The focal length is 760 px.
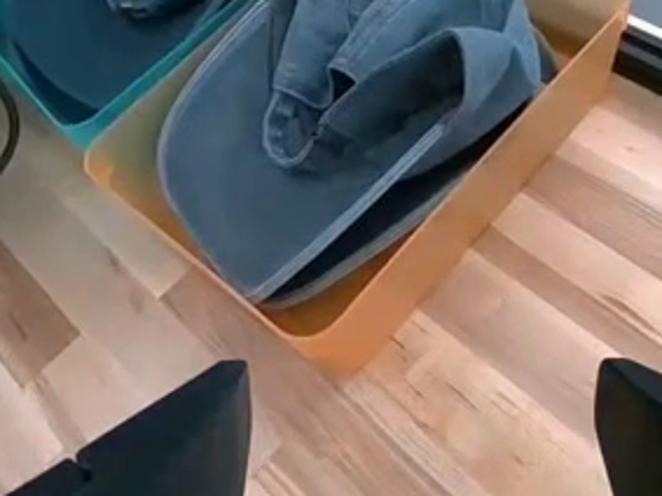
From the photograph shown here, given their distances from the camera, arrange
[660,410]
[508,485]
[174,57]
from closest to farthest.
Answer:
[660,410] → [508,485] → [174,57]

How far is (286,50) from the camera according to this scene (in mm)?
408

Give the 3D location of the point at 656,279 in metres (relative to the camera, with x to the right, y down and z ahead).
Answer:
(0.161, 0.016, 0.367)

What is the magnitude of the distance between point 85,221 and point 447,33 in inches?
10.31

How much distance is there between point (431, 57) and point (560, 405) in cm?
17.2

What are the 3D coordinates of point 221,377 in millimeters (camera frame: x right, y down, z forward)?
(-14, 17, 98)

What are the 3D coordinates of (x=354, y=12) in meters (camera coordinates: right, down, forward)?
(0.013, -0.128, 0.417)

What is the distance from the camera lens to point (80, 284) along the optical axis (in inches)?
17.90

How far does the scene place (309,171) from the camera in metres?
0.403

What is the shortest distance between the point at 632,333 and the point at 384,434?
0.421 feet

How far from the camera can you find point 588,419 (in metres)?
0.341

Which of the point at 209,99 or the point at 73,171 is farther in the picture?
the point at 73,171

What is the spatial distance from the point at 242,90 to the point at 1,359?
0.207 m

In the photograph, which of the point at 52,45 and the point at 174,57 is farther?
the point at 52,45

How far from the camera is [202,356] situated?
1.343 ft

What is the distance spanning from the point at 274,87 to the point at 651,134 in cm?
20.7

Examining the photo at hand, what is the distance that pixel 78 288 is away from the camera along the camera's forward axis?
0.454 m

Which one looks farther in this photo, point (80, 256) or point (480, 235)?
point (80, 256)

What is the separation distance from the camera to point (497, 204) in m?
0.398

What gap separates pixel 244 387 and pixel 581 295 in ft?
0.999

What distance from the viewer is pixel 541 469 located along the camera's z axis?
13.23 inches

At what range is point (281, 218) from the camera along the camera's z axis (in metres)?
0.400

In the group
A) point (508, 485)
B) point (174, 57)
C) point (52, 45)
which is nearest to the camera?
point (508, 485)
